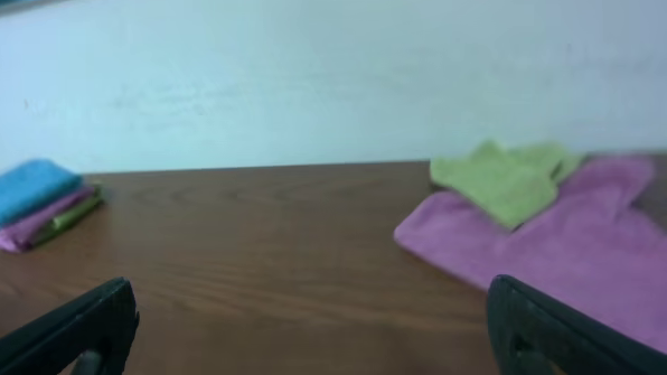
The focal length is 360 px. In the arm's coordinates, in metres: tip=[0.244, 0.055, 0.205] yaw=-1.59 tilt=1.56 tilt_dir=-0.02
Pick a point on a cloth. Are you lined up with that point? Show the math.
Cloth: pixel (585, 252)
Where the gripper would land if lowered vertically: below the image
Gap right in the image ≈ 0.246 m
Gap up in the image ≈ 0.227 m
Image right, in the arm's axes = (cos(yaw), sin(yaw)) = (cos(-1.59), sin(-1.59)) = (-0.019, -1.000)
Image up, in the arm's axes = (-sin(yaw), cos(yaw)) = (1.000, -0.019)
Move = gap right · image right + gap up · image up = 0.246 · (-0.019, -1.000) + 0.227 · (1.000, -0.019) = (0.222, -0.250) m
Goal = tip + move = (0.244, 0.055) + (0.222, -0.250) = (0.466, -0.195) m
Distance to move = √(0.222² + (-0.250)²) = 0.334 m
Lined up (within 0.02 m)? 0.334 ≥ 0.02, so no
